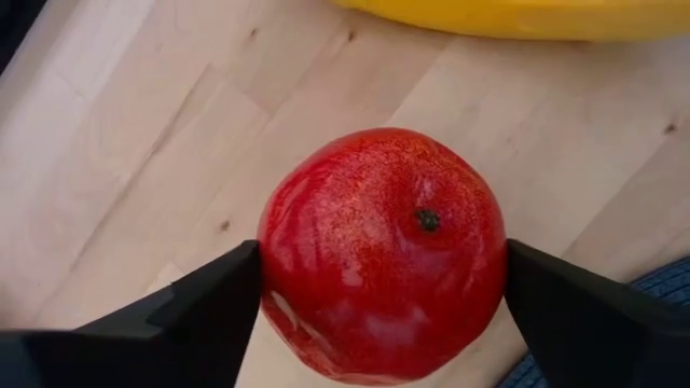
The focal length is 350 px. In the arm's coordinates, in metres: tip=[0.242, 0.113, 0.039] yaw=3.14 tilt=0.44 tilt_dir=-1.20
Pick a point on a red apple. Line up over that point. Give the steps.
Red apple: pixel (382, 235)
Going straight down, the gripper lands at: (379, 258)
Offset right in the image ≈ 0.003 m
Offset up in the image ≈ 0.008 m
Image right, in the arm's axes = (cos(yaw), sin(yaw)) = (cos(3.14), sin(3.14)) = (-1.000, 0.002)
Image up, in the arm's axes = (-sin(yaw), cos(yaw)) = (-0.002, -1.000)
Move = offset right * image right + offset up * image up = 0.003 * (-1.000, 0.002) + 0.008 * (-0.002, -1.000) = (-0.003, -0.008) m
New position = tip + move = (0.242, 0.113) + (-0.003, -0.008) = (0.239, 0.105) m
Distance to move = sqrt((-0.003)^2 + (-0.008)^2) = 0.009 m
Lined up before moving (within 0.02 m)? 0.009 < 0.02, so yes
